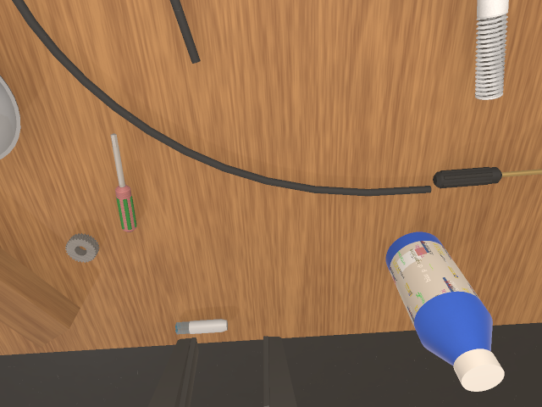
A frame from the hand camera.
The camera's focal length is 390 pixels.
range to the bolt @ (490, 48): 284 millimetres
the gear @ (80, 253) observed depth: 383 millimetres
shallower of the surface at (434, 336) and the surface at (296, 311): the surface at (434, 336)
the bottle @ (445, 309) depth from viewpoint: 305 millimetres
